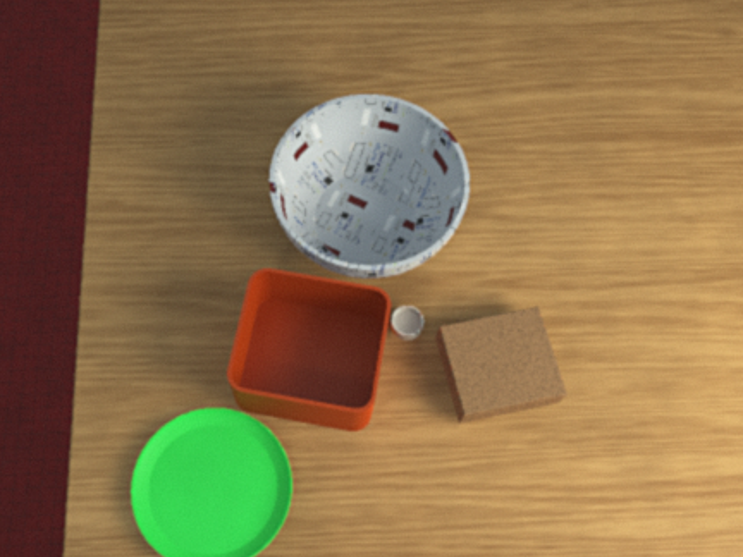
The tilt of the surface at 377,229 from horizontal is 0°.
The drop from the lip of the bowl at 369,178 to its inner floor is 84 mm.
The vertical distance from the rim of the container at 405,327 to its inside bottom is 10 mm.
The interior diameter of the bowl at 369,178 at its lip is 184 mm.
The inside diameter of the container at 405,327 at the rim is 29 mm.
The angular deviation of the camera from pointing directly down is 24°.
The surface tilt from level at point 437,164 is 67°.
